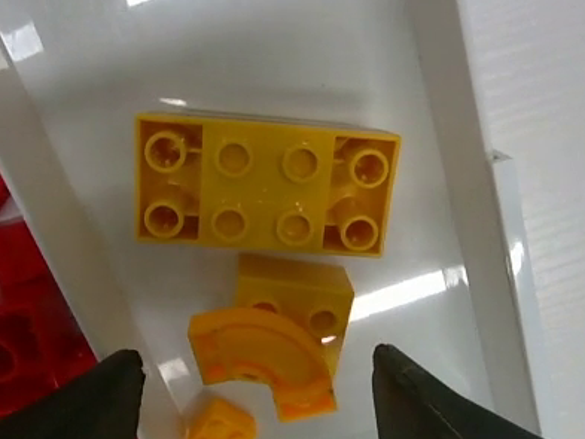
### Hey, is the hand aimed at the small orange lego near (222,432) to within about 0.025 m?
no

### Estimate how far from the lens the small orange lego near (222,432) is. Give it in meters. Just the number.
0.183

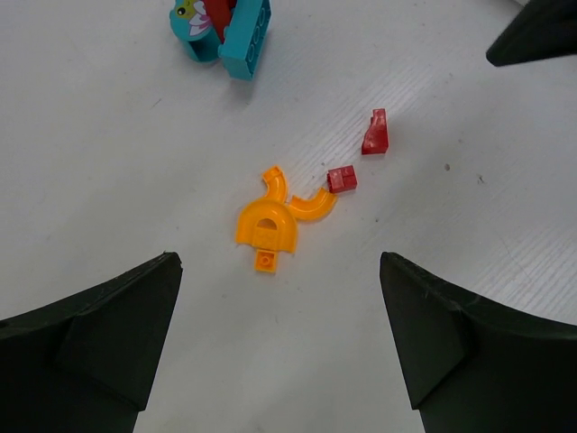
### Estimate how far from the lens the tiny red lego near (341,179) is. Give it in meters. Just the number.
0.270

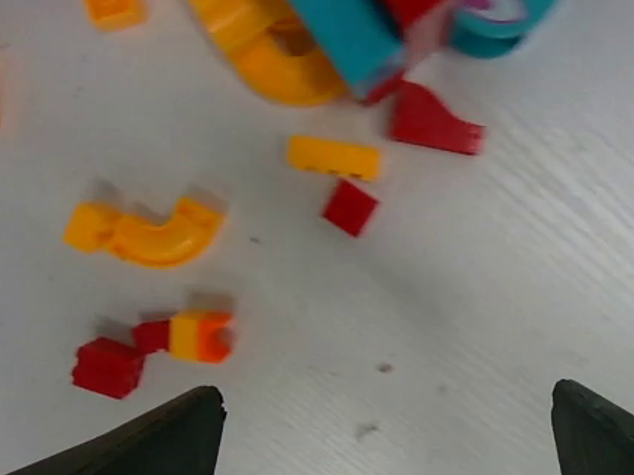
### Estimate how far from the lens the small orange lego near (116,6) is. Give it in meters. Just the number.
0.196

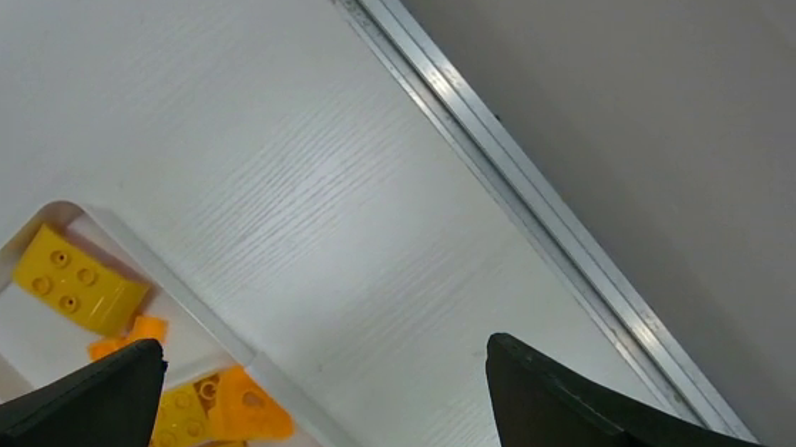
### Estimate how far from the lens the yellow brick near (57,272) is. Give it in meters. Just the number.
0.276

